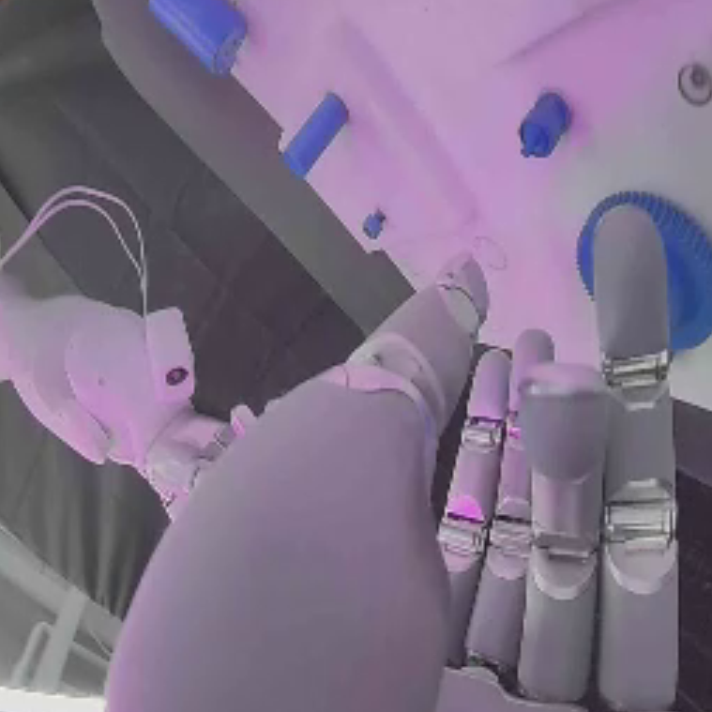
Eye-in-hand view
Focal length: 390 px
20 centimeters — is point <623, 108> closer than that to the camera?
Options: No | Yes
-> Yes
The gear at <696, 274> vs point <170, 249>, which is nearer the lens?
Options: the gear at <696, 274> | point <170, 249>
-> the gear at <696, 274>
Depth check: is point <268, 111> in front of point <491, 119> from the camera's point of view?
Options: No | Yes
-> No
